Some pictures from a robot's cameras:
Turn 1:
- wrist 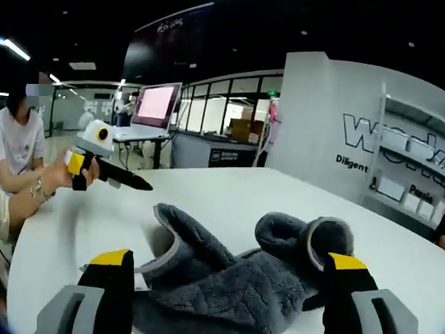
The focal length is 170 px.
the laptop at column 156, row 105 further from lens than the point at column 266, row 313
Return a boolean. true
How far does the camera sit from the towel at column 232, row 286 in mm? roughly 127 mm
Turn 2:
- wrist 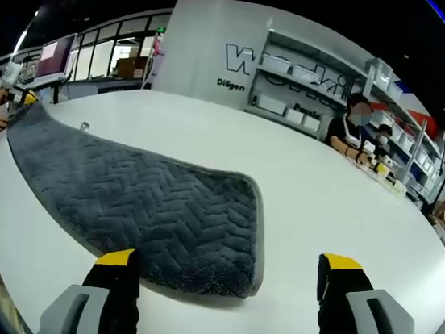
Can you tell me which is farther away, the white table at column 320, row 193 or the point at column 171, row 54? the point at column 171, row 54
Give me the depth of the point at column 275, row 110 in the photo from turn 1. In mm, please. roughly 2583 mm
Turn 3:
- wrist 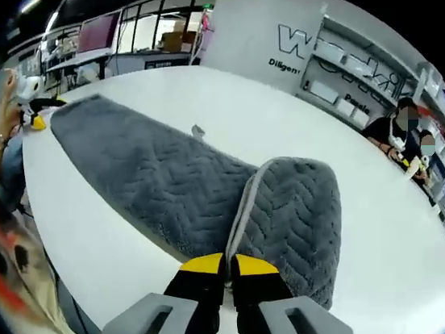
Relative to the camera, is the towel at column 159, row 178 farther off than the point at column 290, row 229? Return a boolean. true
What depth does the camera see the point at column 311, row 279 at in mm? roughly 110 mm
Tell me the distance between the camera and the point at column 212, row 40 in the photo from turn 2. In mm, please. roughly 2147 mm
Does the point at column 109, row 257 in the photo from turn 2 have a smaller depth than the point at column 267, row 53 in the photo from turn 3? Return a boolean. true
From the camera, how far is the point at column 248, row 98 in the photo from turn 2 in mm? roughly 2429 mm
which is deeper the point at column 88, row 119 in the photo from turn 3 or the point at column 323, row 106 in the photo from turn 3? the point at column 323, row 106 in the photo from turn 3
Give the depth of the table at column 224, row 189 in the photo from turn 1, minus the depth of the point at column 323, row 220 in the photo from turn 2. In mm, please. 338 mm
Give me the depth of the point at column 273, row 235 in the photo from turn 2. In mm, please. roughly 183 mm
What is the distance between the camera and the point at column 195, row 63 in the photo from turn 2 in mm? roughly 2338 mm
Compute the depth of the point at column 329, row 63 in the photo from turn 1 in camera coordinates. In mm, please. roughly 1903 mm
